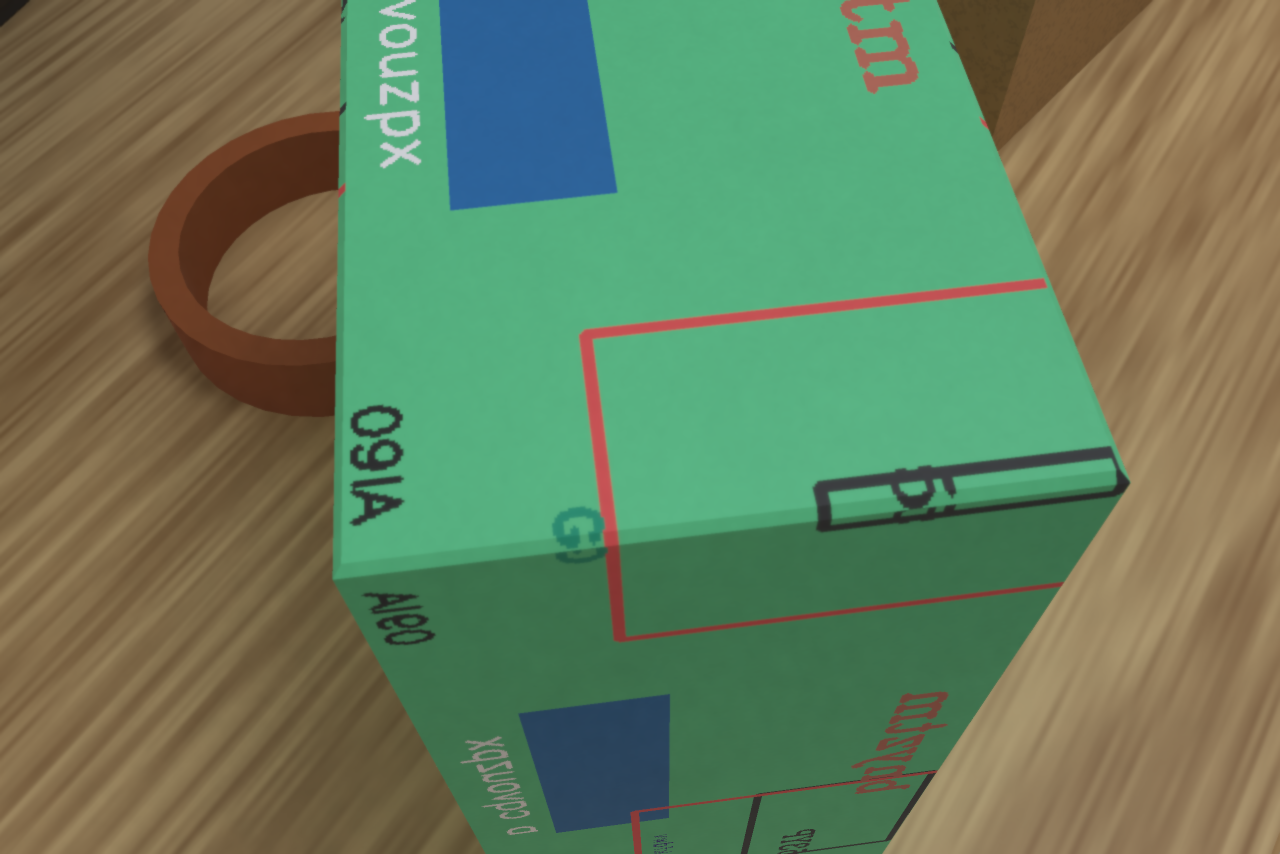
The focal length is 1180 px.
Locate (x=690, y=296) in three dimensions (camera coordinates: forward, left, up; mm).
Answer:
(99, -4, 11)

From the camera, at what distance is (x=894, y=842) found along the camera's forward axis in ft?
0.845

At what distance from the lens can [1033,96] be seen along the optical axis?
363 millimetres

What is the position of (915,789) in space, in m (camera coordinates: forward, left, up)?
(0.160, -0.037, -0.049)

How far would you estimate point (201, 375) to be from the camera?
0.328 metres

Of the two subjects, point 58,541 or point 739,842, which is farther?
point 58,541

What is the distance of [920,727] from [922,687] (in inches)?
0.56

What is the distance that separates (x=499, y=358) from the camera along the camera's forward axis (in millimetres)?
96

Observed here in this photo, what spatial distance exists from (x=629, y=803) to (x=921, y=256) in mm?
81

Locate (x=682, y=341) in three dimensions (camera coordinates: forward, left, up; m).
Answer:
(0.096, -0.003, 0.007)

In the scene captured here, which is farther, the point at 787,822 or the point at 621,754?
the point at 787,822

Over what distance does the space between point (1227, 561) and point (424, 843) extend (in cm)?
20.4

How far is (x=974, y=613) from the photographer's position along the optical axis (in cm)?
10.8

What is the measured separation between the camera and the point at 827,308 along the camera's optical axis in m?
0.098

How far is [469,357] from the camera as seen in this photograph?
0.096m

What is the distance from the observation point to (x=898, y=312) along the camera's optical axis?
0.097 meters

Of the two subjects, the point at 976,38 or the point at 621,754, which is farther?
the point at 976,38

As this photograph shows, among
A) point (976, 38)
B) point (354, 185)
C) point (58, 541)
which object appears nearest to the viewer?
point (354, 185)

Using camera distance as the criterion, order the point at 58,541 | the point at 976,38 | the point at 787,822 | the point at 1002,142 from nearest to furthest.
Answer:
the point at 787,822
the point at 58,541
the point at 976,38
the point at 1002,142

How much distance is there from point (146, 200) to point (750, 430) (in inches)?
12.75

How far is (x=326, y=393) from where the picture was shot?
1.020ft

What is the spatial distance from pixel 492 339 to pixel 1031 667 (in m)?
0.219

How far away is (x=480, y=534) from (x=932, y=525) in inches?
1.36
